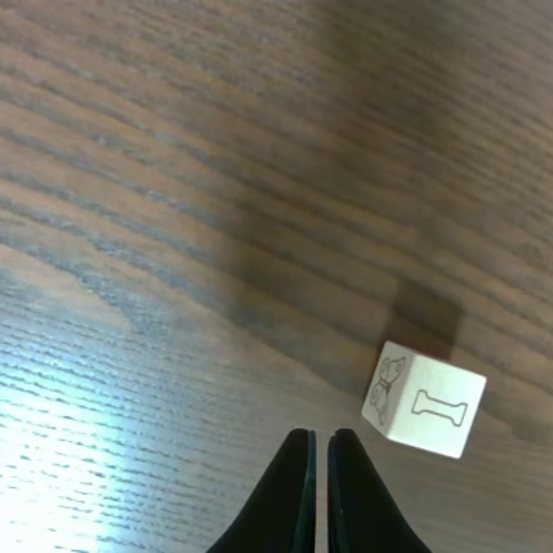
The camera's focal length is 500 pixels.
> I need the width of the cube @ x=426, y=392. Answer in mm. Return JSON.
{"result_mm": 38}
